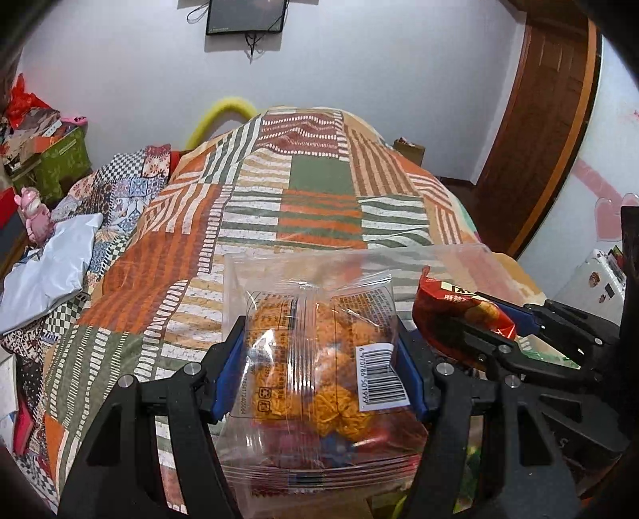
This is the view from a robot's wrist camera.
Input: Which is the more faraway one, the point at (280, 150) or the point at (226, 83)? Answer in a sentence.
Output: It would be the point at (226, 83).
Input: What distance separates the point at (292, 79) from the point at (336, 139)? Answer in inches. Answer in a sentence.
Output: It's about 40 in.
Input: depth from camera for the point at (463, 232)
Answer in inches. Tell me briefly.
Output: Roughly 17 in.
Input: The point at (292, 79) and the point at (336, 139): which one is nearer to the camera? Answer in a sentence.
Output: That would be the point at (336, 139).
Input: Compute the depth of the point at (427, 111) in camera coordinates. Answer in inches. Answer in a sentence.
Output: The depth is 57 in.
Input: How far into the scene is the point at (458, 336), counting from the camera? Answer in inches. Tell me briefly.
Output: Maybe 4 in.
